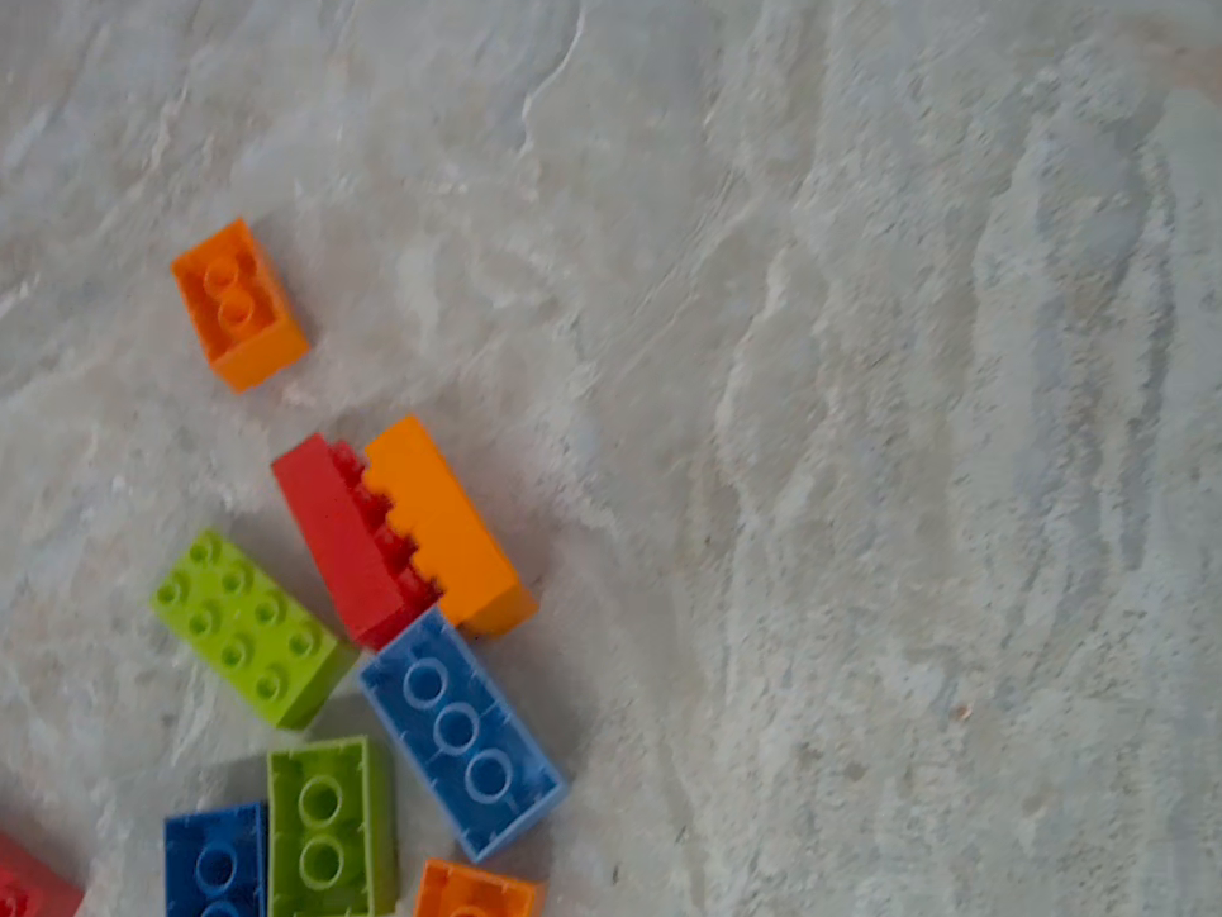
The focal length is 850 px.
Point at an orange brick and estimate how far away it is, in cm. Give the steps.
Position in the image: (226, 278)
Endpoints: (203, 242), (270, 375)
Size in pixels = sqrt((270 - 203)^2 + (375 - 242)^2) = 149 px
Real size: about 5.7 cm
Depth = focal length * real size / size in pixels = 850 * 5.7 / 149 = 32.5 cm
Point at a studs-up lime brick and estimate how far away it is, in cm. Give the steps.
Position in the image: (226, 609)
Endpoints: (174, 568), (326, 698)
Size in pixels = sqrt((326 - 174)^2 + (698 - 568)^2) = 200 px
Real size: about 6.7 cm
Depth = focal length * real size / size in pixels = 850 * 6.7 / 200 = 28.5 cm
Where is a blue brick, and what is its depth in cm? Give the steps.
Position in the image: (495, 784)
Endpoints: (399, 636), (524, 831)
Size in pixels = sqrt((524 - 399)^2 + (831 - 636)^2) = 232 px
Real size: about 6.6 cm
Depth = focal length * real size / size in pixels = 850 * 6.6 / 232 = 24.2 cm
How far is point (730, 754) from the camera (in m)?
0.252
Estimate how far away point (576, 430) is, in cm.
29.3
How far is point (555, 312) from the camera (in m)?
0.308
